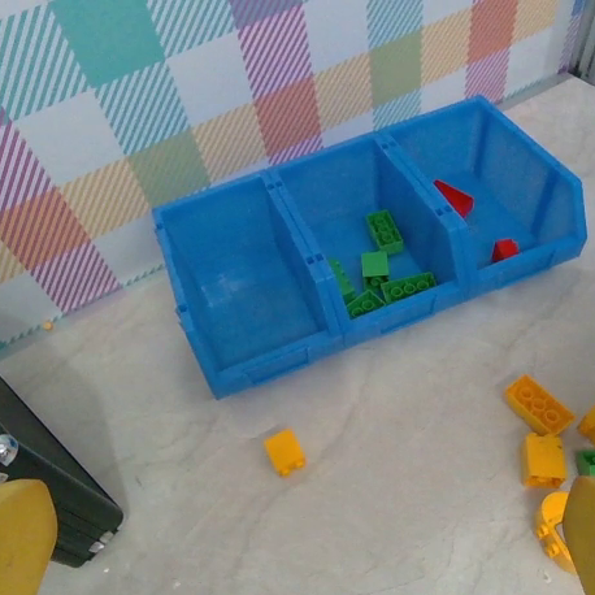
Operator: If this photo were flipped top-to-bottom, which side of the yellow brick at (542,454) would the small orange studded plastic brick at (282,447) be on: right or left?
Robot: left
Operator: Would panning the wrist camera slightly left bring the yellow brick at (542,454) nearer the image centre?
Robot: no
